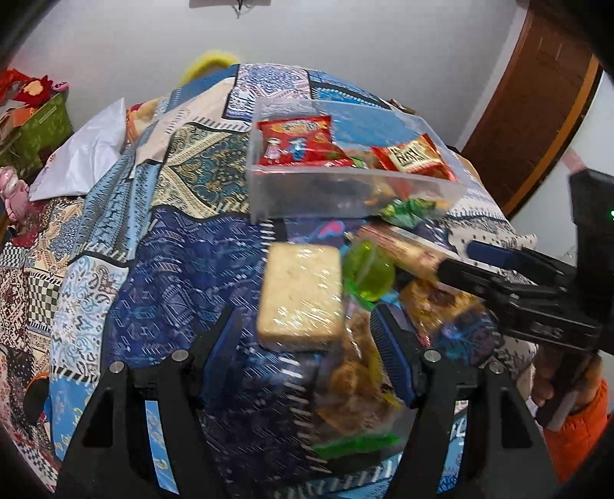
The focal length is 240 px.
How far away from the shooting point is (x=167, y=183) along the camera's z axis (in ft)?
0.79

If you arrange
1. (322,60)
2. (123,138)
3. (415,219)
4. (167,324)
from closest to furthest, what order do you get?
1. (167,324)
2. (415,219)
3. (123,138)
4. (322,60)

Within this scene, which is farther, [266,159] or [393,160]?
[393,160]

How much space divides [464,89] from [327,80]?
1.72m

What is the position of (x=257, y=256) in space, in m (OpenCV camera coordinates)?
(-0.046, 0.008, 0.214)

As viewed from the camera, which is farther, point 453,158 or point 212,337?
point 453,158

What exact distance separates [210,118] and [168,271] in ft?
0.90

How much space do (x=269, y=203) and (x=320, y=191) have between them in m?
0.05

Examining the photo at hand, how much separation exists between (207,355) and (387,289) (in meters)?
0.16

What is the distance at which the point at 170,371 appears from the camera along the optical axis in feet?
0.20

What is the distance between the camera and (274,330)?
13.9cm

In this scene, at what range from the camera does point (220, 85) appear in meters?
0.39

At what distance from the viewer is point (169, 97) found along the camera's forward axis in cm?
47.1

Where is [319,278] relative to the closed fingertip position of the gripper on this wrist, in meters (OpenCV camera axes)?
(0.008, -0.013, 0.036)

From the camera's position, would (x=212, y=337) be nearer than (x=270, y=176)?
Yes

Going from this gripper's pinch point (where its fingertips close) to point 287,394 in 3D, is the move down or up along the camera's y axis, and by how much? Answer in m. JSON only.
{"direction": "down", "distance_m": 0.068}

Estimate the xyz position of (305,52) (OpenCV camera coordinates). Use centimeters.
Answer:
(-1.4, -108.9, 98.0)

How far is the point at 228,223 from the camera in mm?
240

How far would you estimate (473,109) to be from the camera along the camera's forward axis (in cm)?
145.2

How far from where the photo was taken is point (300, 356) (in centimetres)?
16.1

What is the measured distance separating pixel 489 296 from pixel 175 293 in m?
0.22

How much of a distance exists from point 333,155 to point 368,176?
3.9cm

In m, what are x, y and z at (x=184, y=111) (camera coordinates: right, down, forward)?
(-0.233, -0.257, 0.346)

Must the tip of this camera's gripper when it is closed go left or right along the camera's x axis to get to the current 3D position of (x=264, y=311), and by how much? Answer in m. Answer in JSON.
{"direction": "left", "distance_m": 0.027}

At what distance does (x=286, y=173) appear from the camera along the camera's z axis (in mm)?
191

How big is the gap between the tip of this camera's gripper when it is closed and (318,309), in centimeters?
2.2

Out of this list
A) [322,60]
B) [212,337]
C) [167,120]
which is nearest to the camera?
[212,337]
